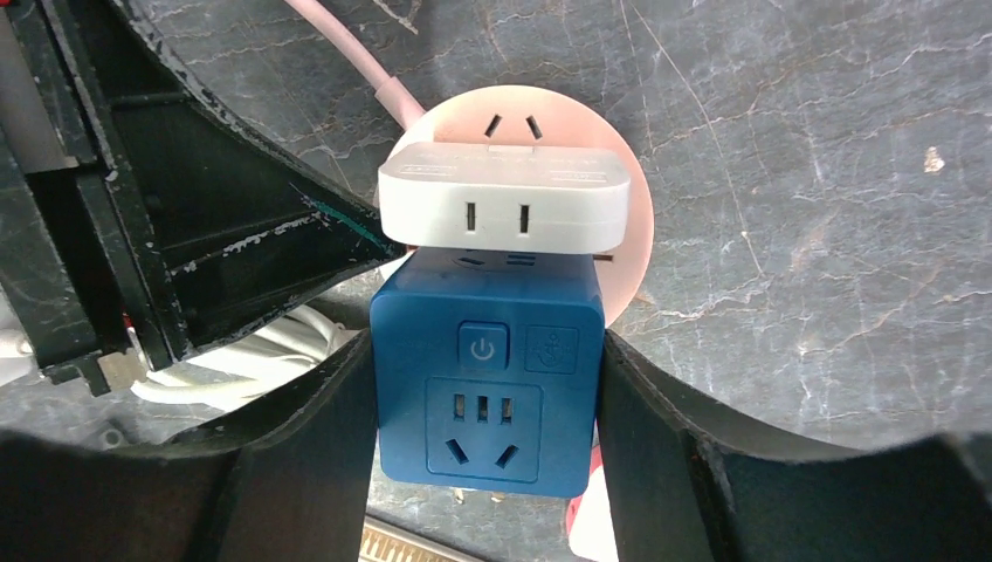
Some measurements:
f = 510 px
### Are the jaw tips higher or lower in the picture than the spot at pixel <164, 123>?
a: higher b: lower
b

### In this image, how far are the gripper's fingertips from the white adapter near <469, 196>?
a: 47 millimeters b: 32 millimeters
a

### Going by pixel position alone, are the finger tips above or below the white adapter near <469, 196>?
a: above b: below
b

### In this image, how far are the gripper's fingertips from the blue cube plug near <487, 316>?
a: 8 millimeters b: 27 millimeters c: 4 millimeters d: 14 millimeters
b

